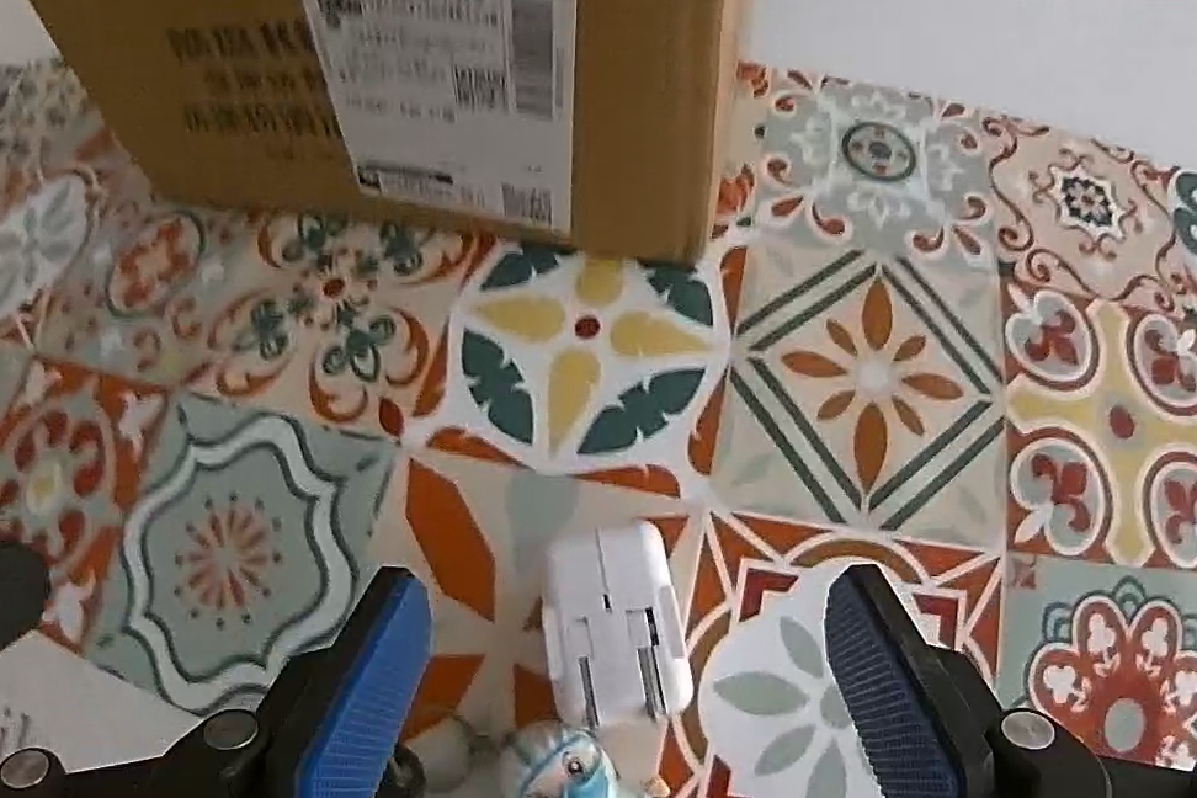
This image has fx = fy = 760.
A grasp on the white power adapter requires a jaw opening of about 2.9 centimeters.
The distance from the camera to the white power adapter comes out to 15.4 centimeters.
